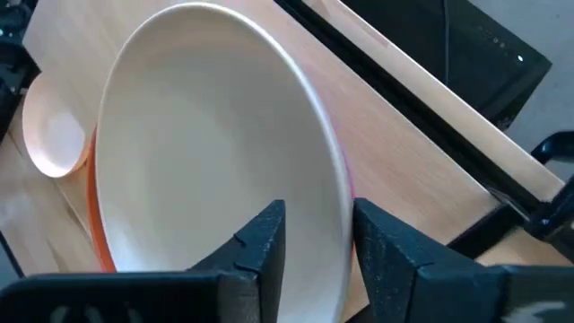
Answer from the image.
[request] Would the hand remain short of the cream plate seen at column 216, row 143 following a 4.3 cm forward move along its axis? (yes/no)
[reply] yes
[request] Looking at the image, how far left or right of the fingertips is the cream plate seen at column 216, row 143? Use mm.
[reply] 54 left
